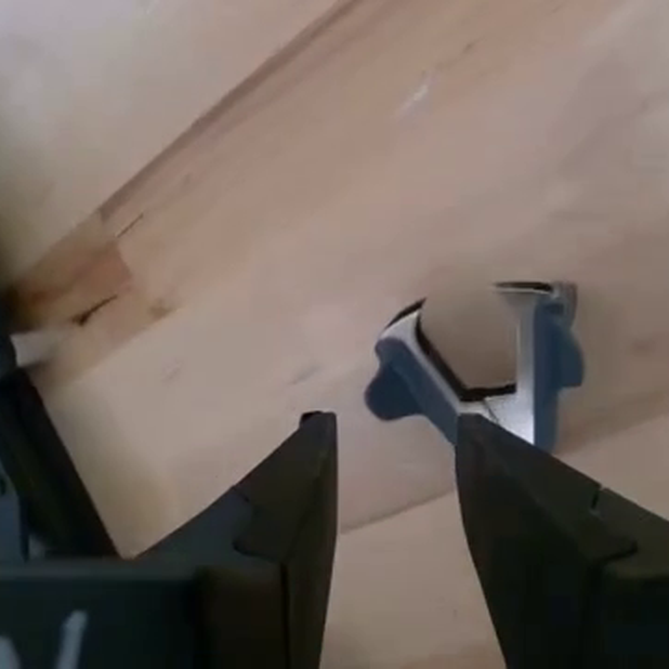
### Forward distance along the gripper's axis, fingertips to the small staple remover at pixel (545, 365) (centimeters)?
4.2 cm

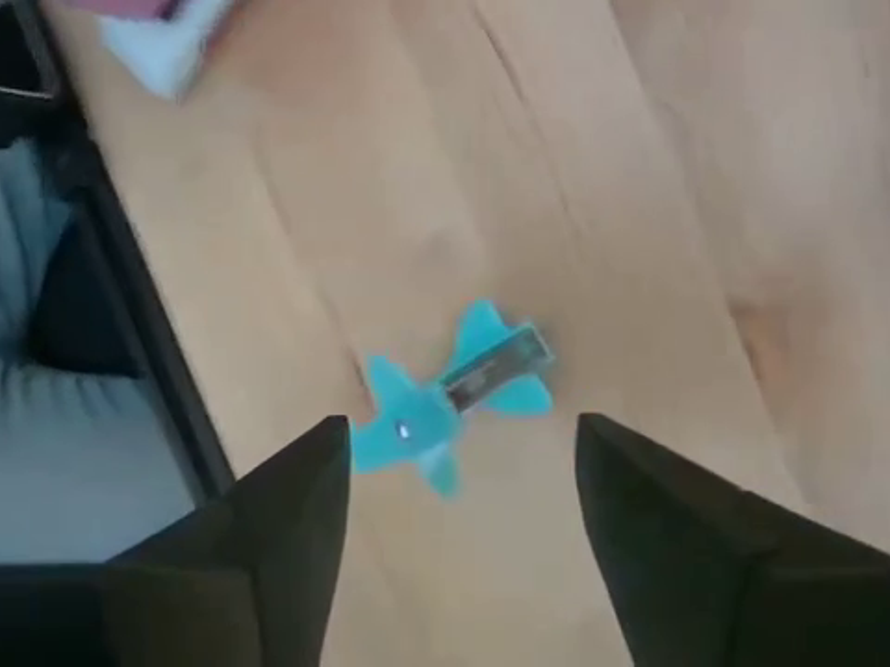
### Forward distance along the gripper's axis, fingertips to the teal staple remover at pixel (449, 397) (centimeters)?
4.9 cm

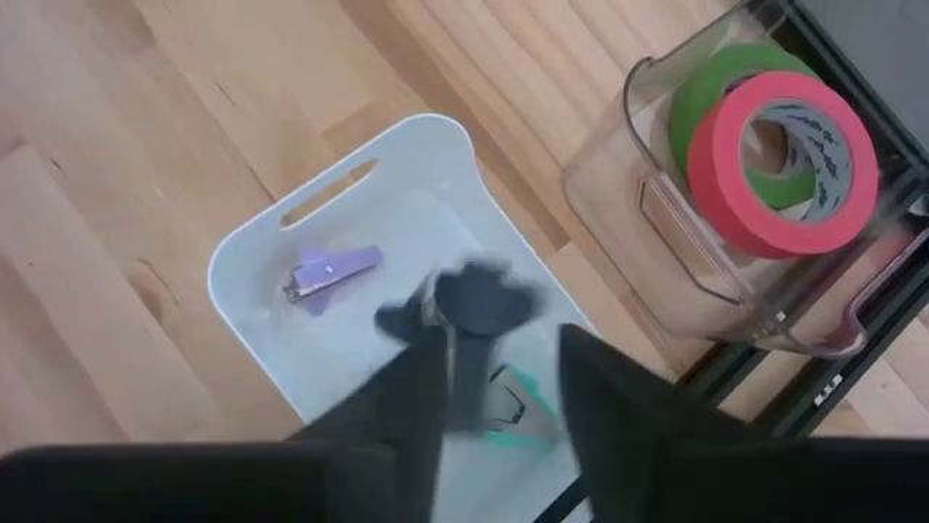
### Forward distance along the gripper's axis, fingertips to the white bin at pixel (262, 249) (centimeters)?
11.4 cm

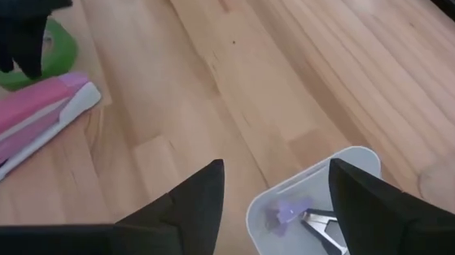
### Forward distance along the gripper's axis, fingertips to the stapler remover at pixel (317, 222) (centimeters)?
13.7 cm

